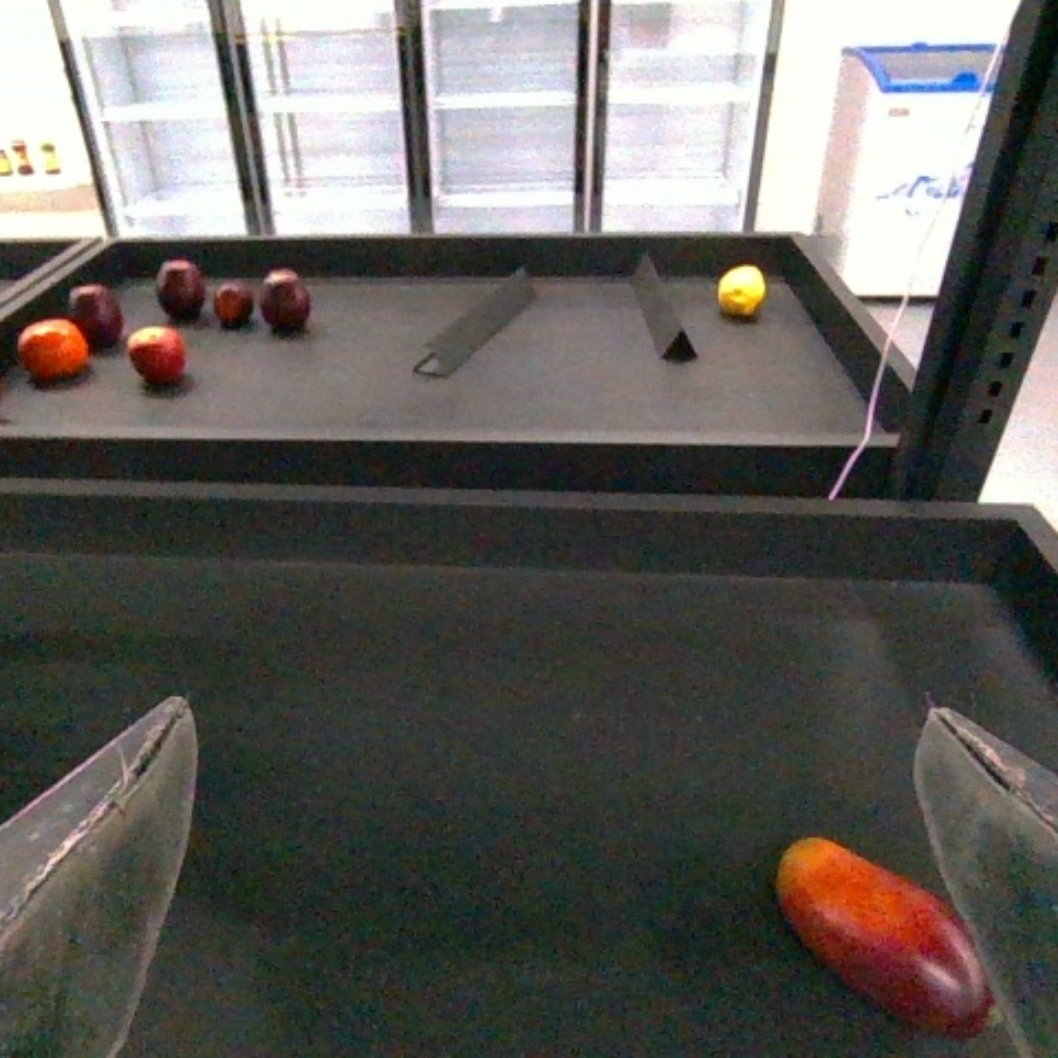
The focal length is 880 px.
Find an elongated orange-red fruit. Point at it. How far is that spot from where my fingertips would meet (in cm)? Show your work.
Where the fingertips would meet: pixel (552, 736), depth ~ 10.0 cm
Elongated orange-red fruit: pixel (880, 933), depth ~ 46.1 cm
Ahead = object depth - fingertip depth = 46.1 - 10.0 = 36.1 cm
Right of the fingertips ~ 20.2 cm
Down from the fingertips ~ 18.6 cm
Total distance = sqrt(ahead**2 + right**2 + down**2) = sqrt(36.1**2 + 20.2**2 + 18.6**2) = 45.4 cm
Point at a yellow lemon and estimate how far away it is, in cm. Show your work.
Location: (741, 289)
Opposite edges: (741, 265), (741, 320)
Apparent size = 320 - 265 = 55 px
Actual size ~ 8.0 cm
Depth = focal length * actual size / apparent size = 880 * 8.0 / 55 = 128.0 cm
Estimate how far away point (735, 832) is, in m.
0.566
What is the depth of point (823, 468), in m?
0.845
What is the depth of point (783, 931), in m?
0.504
